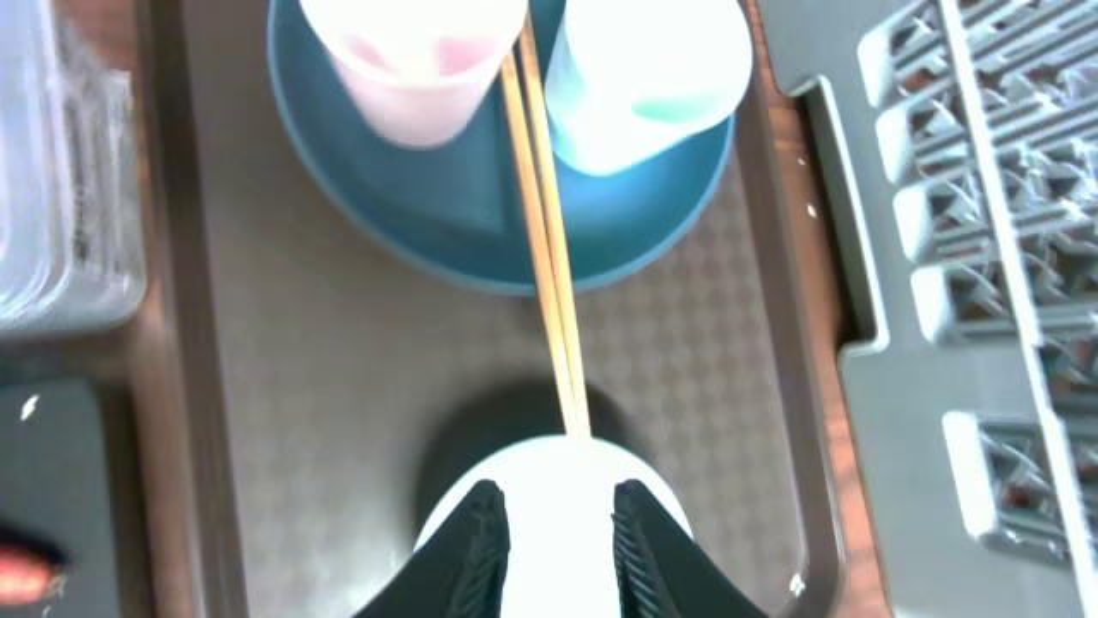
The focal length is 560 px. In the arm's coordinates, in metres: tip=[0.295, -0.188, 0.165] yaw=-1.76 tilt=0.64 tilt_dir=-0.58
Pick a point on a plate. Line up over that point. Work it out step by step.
Plate: pixel (433, 199)
Where the gripper would land: (446, 428)
Gap right in the picture ≈ -0.010 m
Gap up in the picture ≈ 0.107 m
Picture right, in the arm's axes = (cos(yaw), sin(yaw)) = (cos(-1.76), sin(-1.76)) = (-0.188, -0.982)
Picture up, in the arm's axes = (-sin(yaw), cos(yaw)) = (0.982, -0.188)
Move = gap right × picture right + gap up × picture up = -0.010 × (-0.188, -0.982) + 0.107 × (0.982, -0.188) = (0.107, -0.010) m
Target = tip + move = (0.295, -0.188) + (0.107, -0.010) = (0.402, -0.198) m
Length of the move = √(0.107² + (-0.010)²) = 0.107 m
Lined up already (within 0.02 m)? 0.107 ≥ 0.02, so no
